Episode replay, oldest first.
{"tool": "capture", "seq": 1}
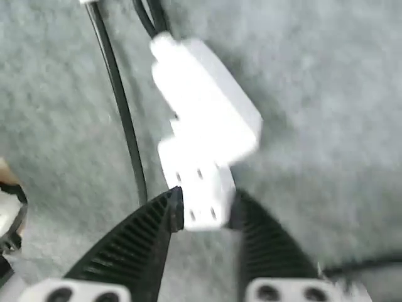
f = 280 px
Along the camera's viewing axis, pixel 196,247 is 192 mm out.
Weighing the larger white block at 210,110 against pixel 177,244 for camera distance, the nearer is the larger white block at 210,110.
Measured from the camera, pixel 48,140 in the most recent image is 183 mm away.
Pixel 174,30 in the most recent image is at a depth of 130 mm.
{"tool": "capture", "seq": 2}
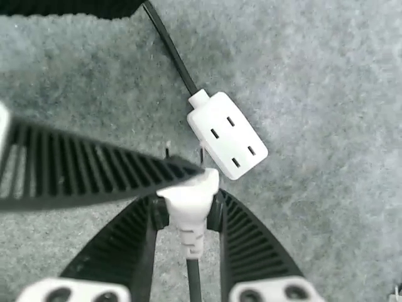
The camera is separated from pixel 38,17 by 162 mm.
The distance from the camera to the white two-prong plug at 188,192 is 119 mm.
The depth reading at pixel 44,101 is 170 mm.
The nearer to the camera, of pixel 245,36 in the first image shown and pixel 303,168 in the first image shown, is pixel 245,36 in the first image shown.
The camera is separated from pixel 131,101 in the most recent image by 177 mm.
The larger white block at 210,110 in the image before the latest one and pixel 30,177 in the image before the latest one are 161 mm apart.
